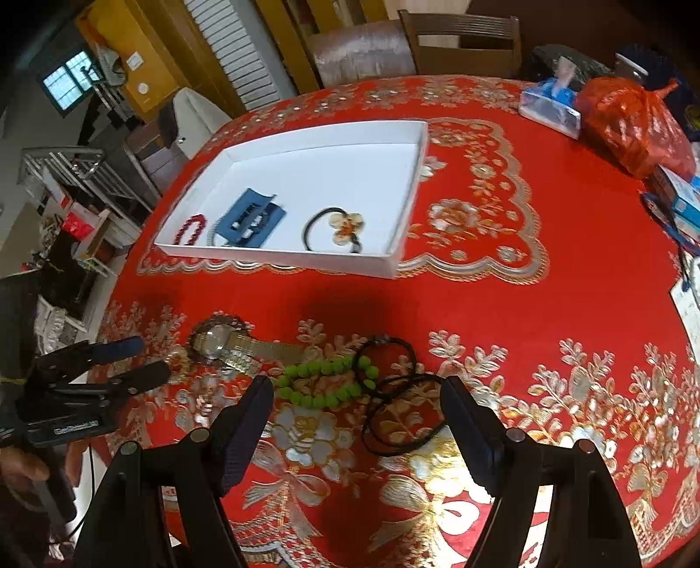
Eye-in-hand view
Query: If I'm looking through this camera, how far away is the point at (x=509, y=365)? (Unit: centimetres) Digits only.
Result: 16.4
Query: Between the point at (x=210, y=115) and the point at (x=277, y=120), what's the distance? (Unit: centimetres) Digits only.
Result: 51.8
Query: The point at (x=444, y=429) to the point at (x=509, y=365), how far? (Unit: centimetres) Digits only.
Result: 6.4
